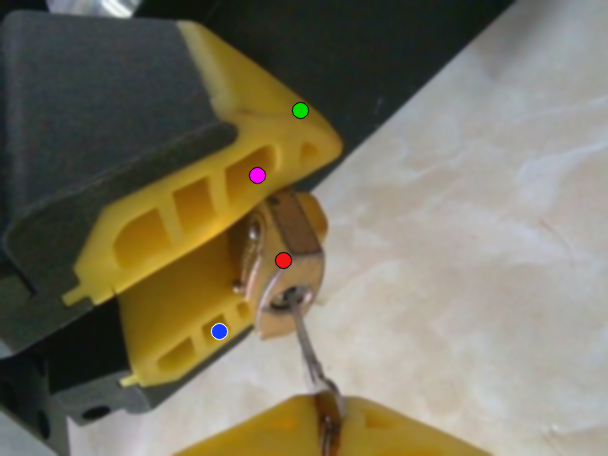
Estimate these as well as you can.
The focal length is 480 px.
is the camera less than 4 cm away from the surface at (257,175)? no
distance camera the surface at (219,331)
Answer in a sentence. The surface at (219,331) sits about 11.7 cm away.
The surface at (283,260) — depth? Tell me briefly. Looks like 9.1 cm.
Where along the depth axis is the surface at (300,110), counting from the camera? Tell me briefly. 9.9 cm, roughly.
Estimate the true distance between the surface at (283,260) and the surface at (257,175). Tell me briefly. Close to 1.7 cm.
